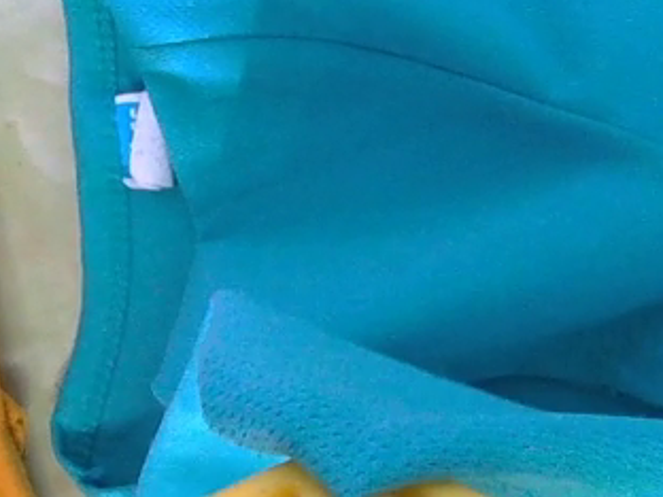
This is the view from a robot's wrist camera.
From the viewpoint of this shot, is the teal-green t-shirt located at (549,43) under 0.4 m away? (Y/N)
Y
Where along the depth axis is the small white label located at (147,141), counting from the camera in m? Reply in plain English.
The camera sees the small white label located at (147,141) at a depth of 0.207 m.
What's the range from the camera to the point at (311,468) in m? Reply in plain English.
The range from the camera to the point at (311,468) is 0.084 m.
What's the camera depth reading for the point at (366,136) in m? Reply in plain English.
The picture puts the point at (366,136) at a depth of 0.203 m.
